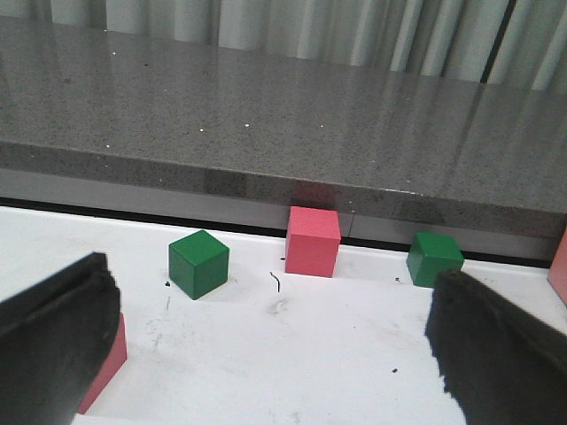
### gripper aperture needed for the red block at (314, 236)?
2.4 inches

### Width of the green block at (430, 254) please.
2.7 inches

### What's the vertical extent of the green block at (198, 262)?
2.0 inches

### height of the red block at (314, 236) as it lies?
2.4 inches

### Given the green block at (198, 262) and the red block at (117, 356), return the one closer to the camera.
The red block

